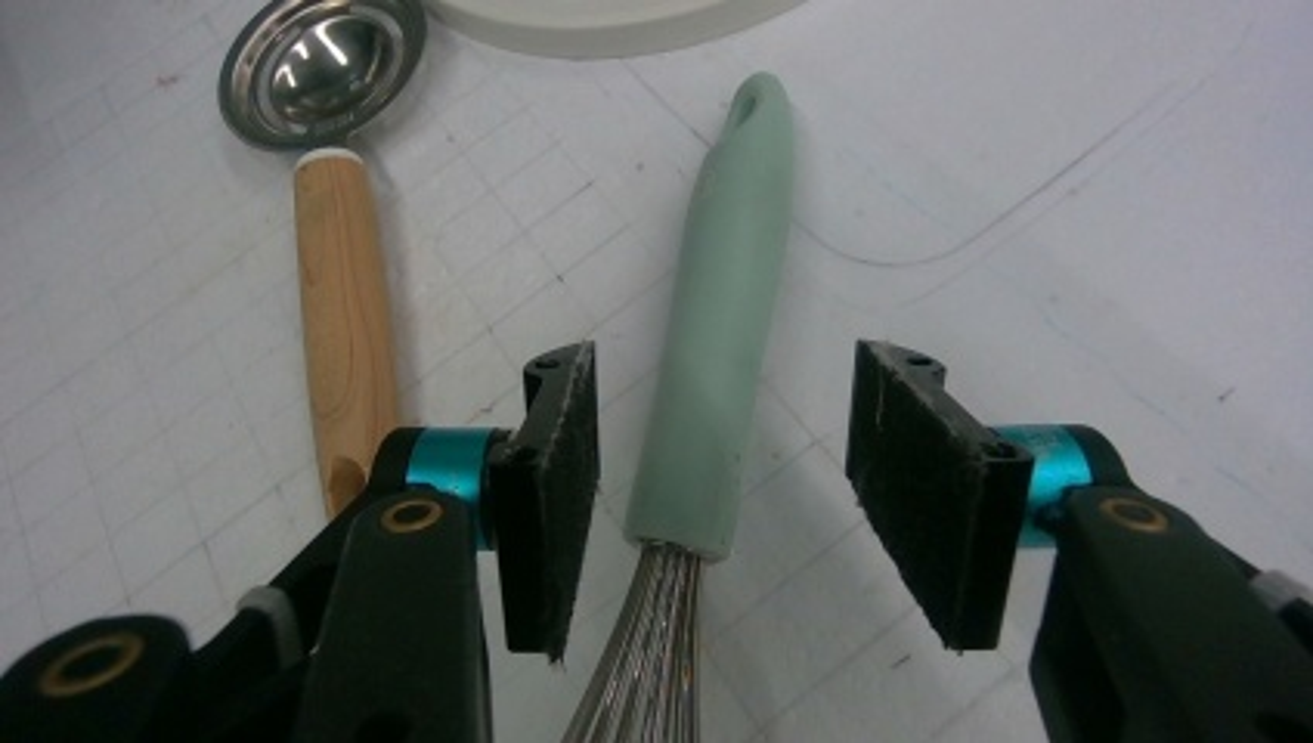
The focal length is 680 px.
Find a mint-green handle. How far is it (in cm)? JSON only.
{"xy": [741, 208], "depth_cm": 16.0}
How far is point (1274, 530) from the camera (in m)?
0.129
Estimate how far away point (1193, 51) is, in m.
0.168
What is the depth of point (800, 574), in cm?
14.5
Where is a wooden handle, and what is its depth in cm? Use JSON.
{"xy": [345, 286], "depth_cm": 17.6}
